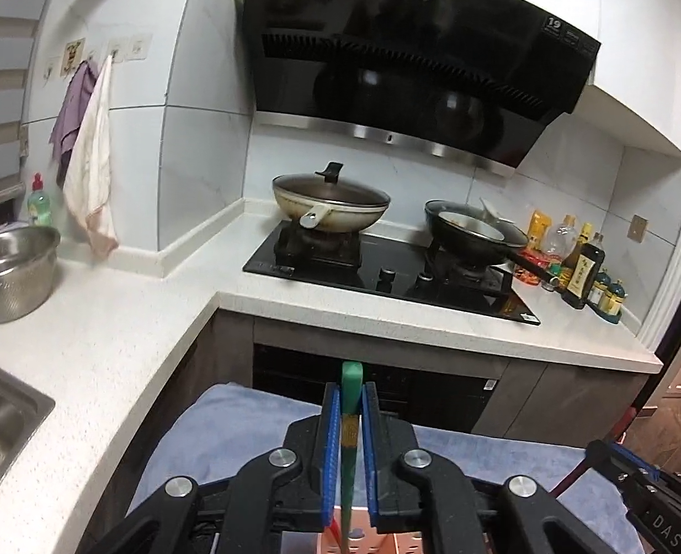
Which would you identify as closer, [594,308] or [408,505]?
[408,505]

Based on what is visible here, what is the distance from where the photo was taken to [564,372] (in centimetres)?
72.1

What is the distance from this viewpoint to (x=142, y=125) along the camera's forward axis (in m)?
0.533

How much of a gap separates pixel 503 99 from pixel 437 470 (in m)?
1.032

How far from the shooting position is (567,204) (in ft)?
3.642

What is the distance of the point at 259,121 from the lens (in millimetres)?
1025

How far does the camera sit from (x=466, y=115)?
0.896 m

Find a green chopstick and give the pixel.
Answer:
[349, 442]

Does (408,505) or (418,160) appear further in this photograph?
(418,160)

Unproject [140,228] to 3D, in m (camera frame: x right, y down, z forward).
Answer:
(-0.417, -0.108, 0.618)

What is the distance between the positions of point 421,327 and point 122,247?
2.188 feet

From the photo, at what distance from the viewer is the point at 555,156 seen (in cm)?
104.3

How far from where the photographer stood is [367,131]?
101.3 cm

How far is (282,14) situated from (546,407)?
1245mm

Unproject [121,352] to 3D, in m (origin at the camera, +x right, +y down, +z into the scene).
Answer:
(-0.335, 0.107, 0.431)

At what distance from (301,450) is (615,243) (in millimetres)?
1485

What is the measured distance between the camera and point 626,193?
0.981m

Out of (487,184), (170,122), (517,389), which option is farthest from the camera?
(487,184)
